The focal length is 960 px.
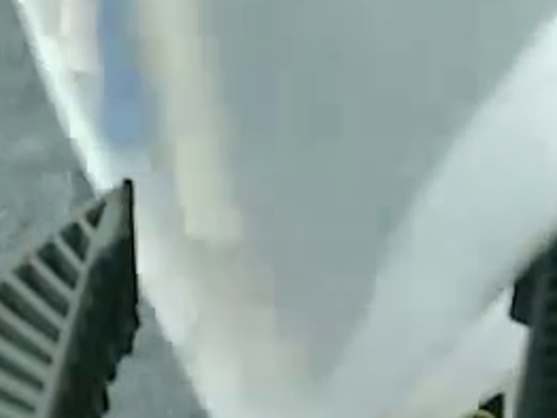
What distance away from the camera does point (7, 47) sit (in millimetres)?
289

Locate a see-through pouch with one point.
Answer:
(411, 18)

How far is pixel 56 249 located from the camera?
0.116 metres

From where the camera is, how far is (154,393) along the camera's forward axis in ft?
0.943

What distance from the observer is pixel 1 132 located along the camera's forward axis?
0.288 meters

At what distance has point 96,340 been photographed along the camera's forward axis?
10.9 centimetres
